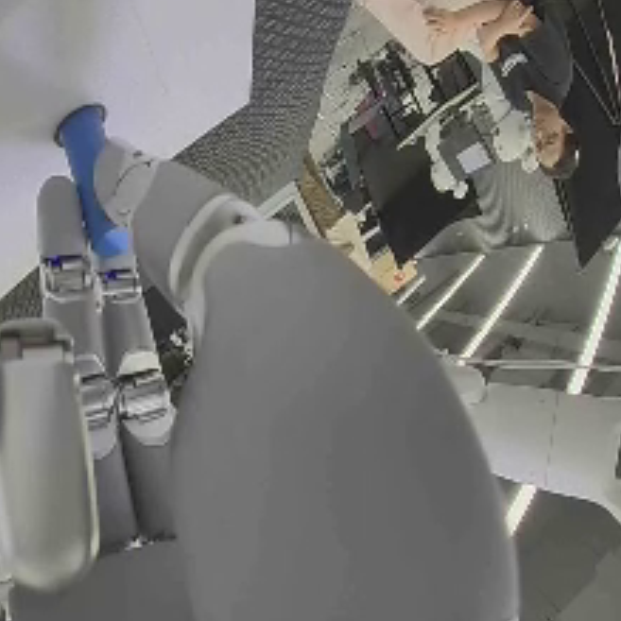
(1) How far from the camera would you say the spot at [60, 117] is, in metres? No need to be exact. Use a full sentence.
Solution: Seen from the camera, the spot at [60, 117] lies at a depth of 0.11 metres.
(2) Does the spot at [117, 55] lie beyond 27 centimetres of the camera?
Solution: no
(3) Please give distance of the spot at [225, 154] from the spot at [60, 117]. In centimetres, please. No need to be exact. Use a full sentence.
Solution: The direct distance between the spot at [225, 154] and the spot at [60, 117] works out to 19 centimetres.
